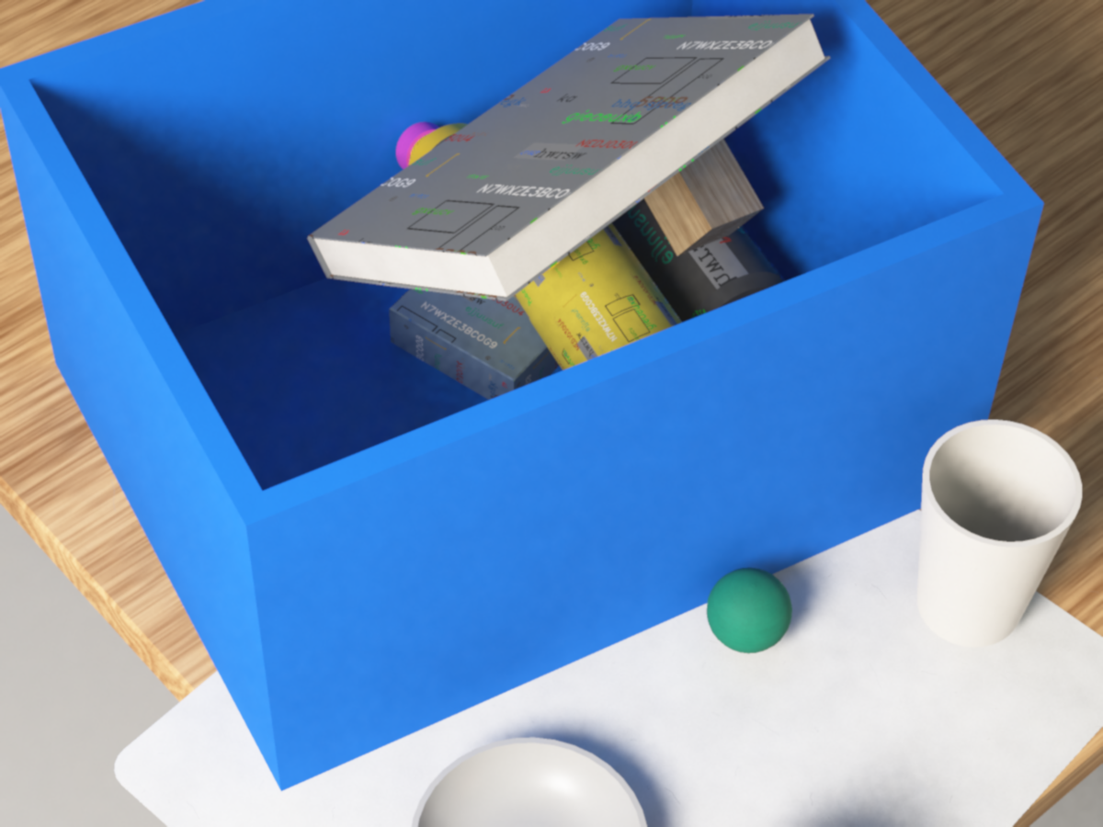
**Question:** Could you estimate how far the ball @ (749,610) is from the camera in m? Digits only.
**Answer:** 1.21

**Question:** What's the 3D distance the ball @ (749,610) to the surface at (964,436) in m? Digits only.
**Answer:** 0.14

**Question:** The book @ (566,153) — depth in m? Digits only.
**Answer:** 1.15

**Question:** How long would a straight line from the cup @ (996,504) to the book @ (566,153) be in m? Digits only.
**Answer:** 0.29

